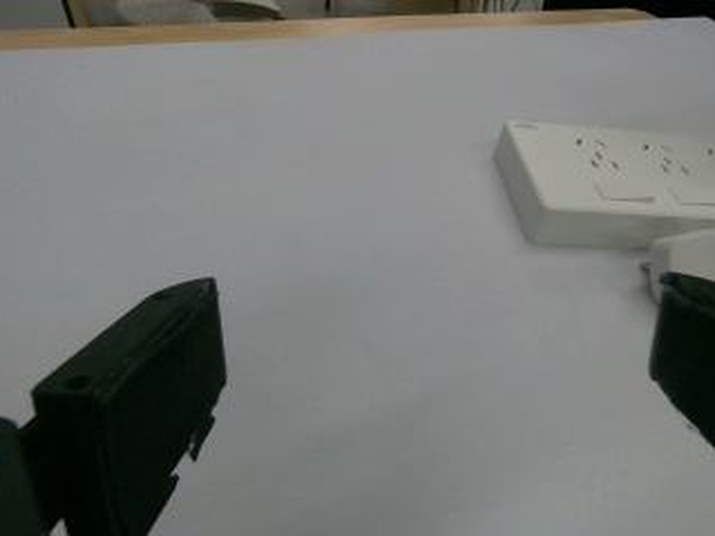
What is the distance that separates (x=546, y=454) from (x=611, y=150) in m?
0.191

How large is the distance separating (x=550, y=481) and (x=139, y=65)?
361 mm

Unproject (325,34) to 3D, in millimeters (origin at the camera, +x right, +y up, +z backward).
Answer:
(-28, 205, -427)

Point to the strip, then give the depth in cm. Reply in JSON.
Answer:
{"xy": [637, 179], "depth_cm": 25.5}

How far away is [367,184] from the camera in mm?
273

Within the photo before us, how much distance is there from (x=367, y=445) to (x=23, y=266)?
0.162m

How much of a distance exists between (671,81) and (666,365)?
46.1 centimetres

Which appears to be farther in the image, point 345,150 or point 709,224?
point 345,150

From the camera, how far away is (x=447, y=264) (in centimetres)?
23.2

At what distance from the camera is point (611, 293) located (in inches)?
8.91

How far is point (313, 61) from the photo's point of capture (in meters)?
0.383

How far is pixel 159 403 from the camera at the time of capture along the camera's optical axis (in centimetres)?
7.1

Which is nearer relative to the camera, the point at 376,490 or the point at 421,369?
the point at 376,490

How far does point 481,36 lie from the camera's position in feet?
1.505

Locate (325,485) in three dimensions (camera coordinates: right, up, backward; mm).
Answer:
(-10, -70, -155)

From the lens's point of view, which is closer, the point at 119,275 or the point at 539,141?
the point at 119,275

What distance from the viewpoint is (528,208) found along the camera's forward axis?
0.248 m

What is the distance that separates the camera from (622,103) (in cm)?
38.2
